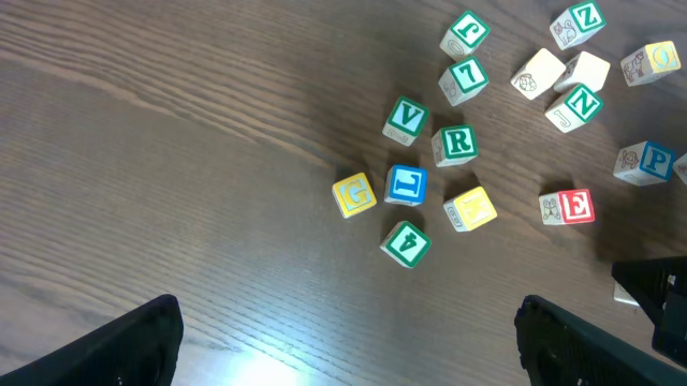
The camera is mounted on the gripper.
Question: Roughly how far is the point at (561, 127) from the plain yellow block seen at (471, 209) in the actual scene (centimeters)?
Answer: 14.0

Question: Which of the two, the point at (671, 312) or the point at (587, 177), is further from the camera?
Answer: point at (587, 177)

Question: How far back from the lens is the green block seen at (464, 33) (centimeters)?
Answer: 32.8

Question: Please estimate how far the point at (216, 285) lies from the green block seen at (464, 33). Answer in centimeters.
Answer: 32.9

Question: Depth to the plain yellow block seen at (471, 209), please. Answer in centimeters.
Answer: 30.5

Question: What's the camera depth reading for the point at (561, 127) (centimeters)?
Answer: 34.6

